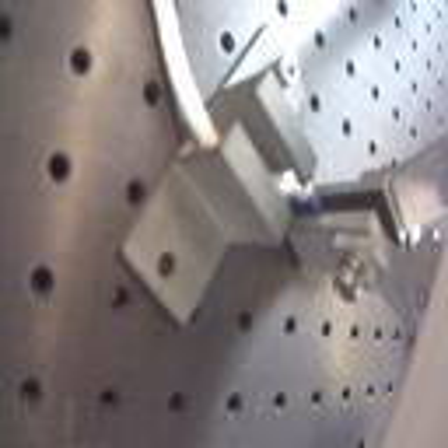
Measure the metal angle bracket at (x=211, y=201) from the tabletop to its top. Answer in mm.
27 millimeters

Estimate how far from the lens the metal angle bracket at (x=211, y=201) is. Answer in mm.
112 millimeters

